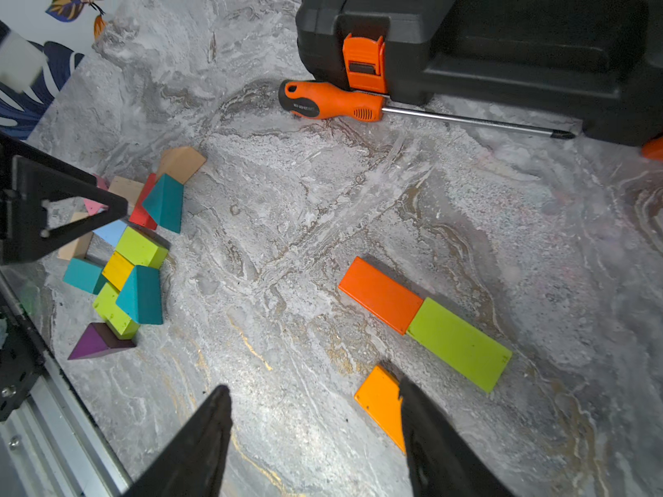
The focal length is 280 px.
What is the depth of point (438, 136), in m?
0.25
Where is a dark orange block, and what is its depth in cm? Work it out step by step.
Position in the image: (392, 302)
Opposite edges: (346, 273), (413, 317)
Span in pixels = √((413 − 346)² + (317 − 273)²) = 80 px
True span ≈ 5.9 cm
Distance from the camera = focal length × true span / span in pixels = 280 × 5.9 / 80 = 20.6 cm
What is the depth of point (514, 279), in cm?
20.2
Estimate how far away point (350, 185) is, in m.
0.26
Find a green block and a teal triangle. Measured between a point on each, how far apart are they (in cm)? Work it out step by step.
Green block: pixel (469, 351), depth ≈ 18.6 cm
Teal triangle: pixel (140, 294), depth ≈ 28.0 cm
Gap across the image ≈ 28.0 cm
Depth gap = 28.0 − 18.6 = 9.4 cm
Straight-line distance = √(gap across the image² + depth gap²) = √(28.0² + 9.4²) = 29.5 cm
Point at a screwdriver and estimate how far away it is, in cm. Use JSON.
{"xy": [314, 100], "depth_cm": 27.0}
